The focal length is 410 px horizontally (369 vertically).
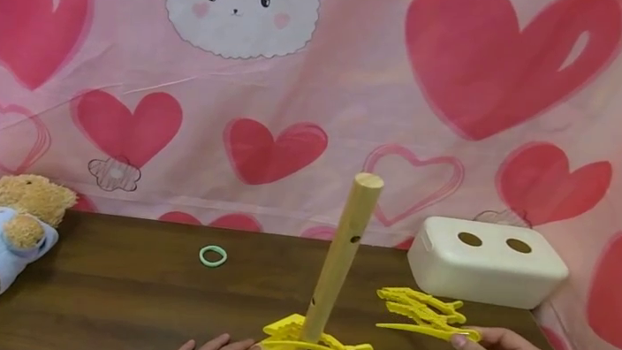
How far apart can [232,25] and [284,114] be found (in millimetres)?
153

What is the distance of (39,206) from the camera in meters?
0.52

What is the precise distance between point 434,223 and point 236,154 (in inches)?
13.01

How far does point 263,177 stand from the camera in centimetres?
65.8

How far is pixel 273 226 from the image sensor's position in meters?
0.73

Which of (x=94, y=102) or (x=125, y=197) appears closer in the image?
(x=94, y=102)

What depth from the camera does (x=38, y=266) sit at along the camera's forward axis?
53.4 centimetres

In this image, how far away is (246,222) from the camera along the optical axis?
0.72 m

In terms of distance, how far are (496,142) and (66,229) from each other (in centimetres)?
66.3

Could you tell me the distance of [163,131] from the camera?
573 mm

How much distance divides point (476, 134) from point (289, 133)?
256 millimetres

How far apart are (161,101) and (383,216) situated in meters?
0.41

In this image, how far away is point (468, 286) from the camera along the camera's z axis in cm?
63.8

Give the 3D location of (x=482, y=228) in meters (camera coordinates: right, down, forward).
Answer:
(0.252, 0.092, 0.694)

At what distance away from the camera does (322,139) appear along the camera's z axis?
62.9 cm

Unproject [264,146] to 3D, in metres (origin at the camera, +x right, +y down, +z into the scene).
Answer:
(-0.070, -0.047, 0.616)

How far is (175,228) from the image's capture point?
0.66 metres

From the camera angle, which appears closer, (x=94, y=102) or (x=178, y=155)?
(x=94, y=102)

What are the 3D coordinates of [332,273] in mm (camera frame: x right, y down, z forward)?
(17, 91, 349)

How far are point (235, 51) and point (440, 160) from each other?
0.35 metres
